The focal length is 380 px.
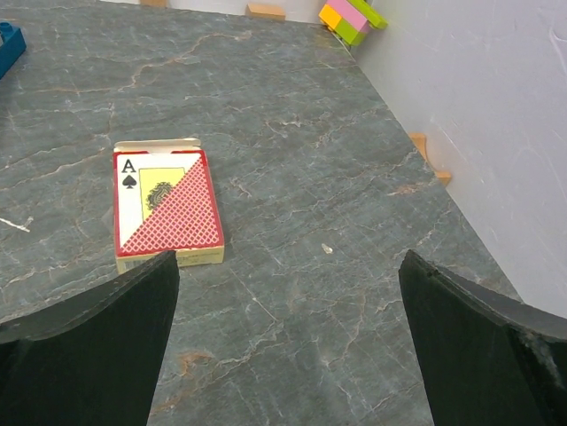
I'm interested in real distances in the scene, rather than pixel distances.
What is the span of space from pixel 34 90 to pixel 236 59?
0.20m

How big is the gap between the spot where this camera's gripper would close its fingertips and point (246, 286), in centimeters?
11.2

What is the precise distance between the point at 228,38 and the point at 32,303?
1.194 ft

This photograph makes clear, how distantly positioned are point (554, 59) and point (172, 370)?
36.8 cm

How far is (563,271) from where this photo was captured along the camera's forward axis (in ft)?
1.04

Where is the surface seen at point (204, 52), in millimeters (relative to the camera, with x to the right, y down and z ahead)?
(-88, -179, 430)

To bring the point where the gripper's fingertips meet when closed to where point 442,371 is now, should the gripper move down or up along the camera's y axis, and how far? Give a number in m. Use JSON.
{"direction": "down", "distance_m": 0.027}

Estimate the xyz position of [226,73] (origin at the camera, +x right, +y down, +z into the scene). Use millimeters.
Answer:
(-61, -150, 413)

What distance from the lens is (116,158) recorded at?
27.3cm

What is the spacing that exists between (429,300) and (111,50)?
0.40 m

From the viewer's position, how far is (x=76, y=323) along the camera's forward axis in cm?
8.0

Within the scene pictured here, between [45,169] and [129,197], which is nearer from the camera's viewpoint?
[129,197]

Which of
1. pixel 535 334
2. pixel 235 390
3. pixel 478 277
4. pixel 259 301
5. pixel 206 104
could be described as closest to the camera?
pixel 535 334

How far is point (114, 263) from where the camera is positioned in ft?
0.80

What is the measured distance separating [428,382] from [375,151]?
29.3 centimetres

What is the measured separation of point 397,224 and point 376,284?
2.66 inches

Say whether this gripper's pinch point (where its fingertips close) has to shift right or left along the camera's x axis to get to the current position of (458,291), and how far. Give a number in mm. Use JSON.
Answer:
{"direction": "right", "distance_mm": 43}

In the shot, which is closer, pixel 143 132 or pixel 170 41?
pixel 143 132

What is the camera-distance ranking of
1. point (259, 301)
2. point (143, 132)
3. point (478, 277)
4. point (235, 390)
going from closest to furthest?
point (235, 390)
point (259, 301)
point (478, 277)
point (143, 132)

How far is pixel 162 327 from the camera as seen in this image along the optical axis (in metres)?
0.13

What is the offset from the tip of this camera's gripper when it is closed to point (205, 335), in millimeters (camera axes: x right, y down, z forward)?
(-48, 55, 77)

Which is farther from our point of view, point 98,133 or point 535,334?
point 98,133

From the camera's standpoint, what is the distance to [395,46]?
1.636ft

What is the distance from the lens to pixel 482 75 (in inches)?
14.78

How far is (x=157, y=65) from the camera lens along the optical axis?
0.39 m

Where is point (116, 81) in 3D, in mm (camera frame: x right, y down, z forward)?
(-157, -124, 362)

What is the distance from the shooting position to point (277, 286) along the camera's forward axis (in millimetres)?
259
